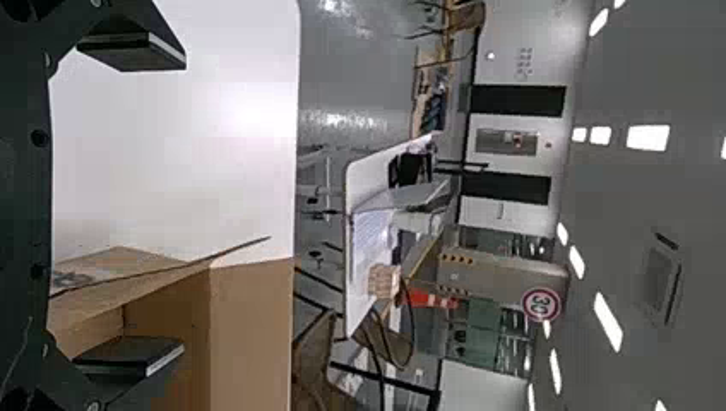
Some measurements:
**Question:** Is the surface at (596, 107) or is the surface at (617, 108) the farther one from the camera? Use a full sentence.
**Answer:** Given the surface at (596, 107) and the surface at (617, 108), the farther one from the lens is the surface at (596, 107).

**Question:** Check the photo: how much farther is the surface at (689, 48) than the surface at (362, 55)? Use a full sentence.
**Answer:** The extra depth of the surface at (689, 48) over the surface at (362, 55) is 0.79 meters.

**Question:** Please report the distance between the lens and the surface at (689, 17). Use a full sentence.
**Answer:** The surface at (689, 17) appears at a camera distance of 3.76 meters.

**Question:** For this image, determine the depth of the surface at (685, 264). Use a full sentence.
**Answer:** From the viewpoint of this photo, the surface at (685, 264) is 3.16 meters away.

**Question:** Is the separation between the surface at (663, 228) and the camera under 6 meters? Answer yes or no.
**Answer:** yes

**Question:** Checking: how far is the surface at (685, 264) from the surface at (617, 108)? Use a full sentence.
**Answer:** The surface at (685, 264) and the surface at (617, 108) sit about 3.33 meters from each other.

